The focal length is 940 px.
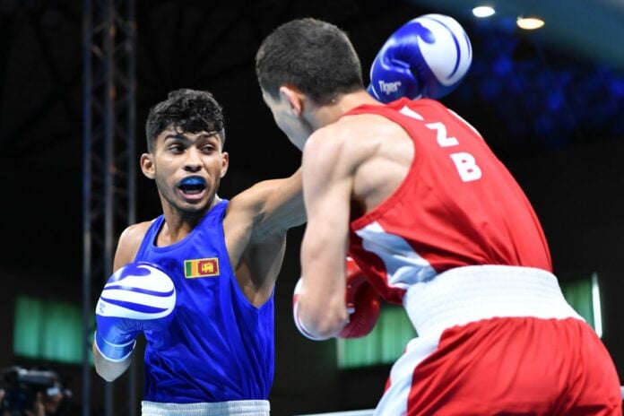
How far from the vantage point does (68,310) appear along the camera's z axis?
1105 centimetres

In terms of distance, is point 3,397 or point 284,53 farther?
point 3,397

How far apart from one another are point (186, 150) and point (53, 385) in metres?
4.02

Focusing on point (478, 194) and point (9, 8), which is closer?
point (478, 194)

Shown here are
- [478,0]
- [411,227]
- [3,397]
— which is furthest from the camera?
[478,0]

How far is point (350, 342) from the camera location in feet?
31.9

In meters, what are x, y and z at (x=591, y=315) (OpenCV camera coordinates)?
(2.36, 0.91, 7.98)

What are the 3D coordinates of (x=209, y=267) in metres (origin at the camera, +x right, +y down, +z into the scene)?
(-0.30, 0.17, 2.71)

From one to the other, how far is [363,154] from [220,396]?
46.5 inches

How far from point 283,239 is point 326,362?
24.3ft

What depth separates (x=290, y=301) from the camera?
10.5 metres

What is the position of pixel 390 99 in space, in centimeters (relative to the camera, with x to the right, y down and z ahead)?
(18, -24, 213)

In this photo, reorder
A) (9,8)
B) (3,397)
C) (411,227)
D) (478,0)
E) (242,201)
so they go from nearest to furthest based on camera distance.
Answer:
1. (411,227)
2. (242,201)
3. (3,397)
4. (478,0)
5. (9,8)

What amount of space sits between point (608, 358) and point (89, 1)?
6.77 meters

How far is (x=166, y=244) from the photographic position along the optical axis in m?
2.86

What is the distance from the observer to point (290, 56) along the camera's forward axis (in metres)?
1.87

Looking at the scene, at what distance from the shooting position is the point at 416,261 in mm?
1753

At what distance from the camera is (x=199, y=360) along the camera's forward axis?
2.67m

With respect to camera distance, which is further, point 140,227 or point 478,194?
point 140,227

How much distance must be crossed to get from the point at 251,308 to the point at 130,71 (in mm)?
5377

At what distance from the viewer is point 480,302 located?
1.72 metres

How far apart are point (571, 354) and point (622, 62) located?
18.8 ft

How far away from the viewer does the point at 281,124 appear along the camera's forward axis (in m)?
1.97
